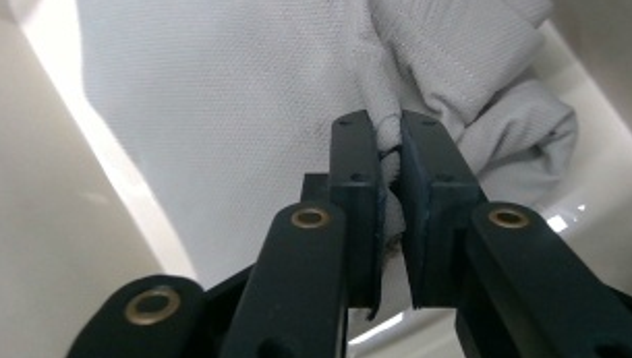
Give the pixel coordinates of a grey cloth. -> (255, 54)
